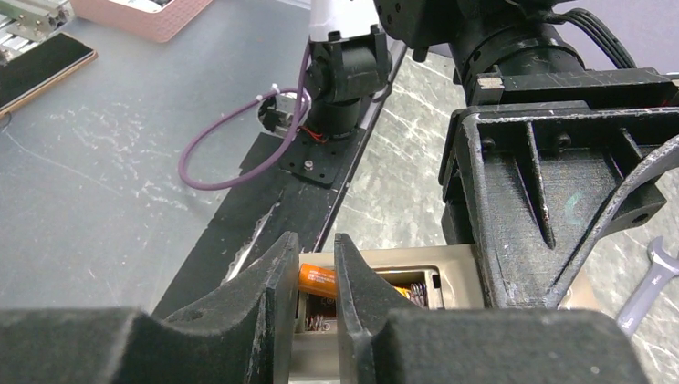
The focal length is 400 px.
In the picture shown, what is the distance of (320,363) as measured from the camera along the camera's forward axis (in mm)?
132

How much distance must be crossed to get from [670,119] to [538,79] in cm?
5.0

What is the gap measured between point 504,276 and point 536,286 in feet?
0.034

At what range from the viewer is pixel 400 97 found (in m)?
0.605

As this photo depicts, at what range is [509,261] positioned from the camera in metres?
0.138

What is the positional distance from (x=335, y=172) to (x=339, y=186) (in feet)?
0.060

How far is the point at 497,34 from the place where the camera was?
21.3 cm

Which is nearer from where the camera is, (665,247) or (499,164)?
(499,164)

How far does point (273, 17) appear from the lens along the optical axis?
2.223 feet

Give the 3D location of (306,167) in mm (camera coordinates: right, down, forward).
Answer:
(-41, -30, 483)

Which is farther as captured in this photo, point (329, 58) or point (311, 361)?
point (329, 58)

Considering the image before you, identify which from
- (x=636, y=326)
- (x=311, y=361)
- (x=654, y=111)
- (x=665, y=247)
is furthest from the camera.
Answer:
(x=665, y=247)

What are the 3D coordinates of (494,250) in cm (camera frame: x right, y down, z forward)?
(5.4, 2.0, 13.9)

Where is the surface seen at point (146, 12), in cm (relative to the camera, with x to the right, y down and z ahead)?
(-28.5, -26.6, 57.4)

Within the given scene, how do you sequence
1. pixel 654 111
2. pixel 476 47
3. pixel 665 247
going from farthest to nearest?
1. pixel 665 247
2. pixel 476 47
3. pixel 654 111

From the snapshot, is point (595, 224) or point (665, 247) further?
point (665, 247)

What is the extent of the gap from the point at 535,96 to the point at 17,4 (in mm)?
753

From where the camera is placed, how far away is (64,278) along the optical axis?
15.06 inches

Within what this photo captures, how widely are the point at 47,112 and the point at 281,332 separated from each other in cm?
56.3

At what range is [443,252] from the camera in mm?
154

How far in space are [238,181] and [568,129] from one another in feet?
1.053

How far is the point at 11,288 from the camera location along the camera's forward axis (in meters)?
0.371

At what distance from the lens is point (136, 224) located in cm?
42.4
